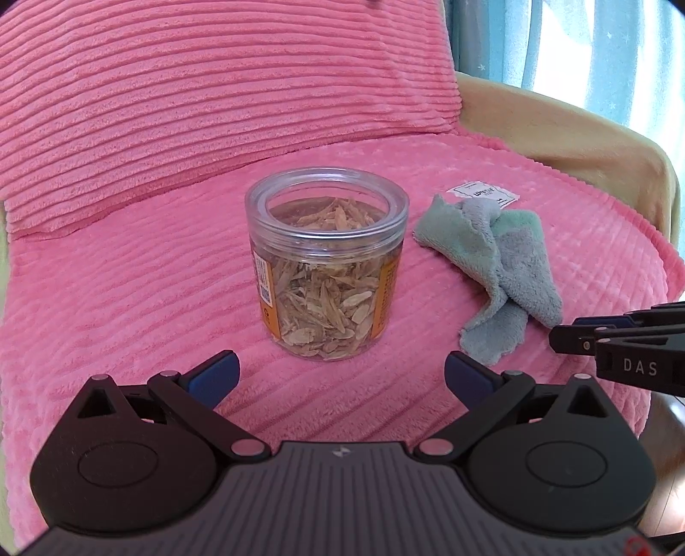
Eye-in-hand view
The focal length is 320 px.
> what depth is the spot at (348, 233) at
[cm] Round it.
15 cm.
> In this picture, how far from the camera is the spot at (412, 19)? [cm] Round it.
49 cm.
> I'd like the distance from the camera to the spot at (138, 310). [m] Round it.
0.21 m.
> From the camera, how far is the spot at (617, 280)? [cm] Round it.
26 cm.
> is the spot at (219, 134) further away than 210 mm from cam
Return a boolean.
True
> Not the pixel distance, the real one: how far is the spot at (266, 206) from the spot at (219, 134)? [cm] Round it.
30 cm.
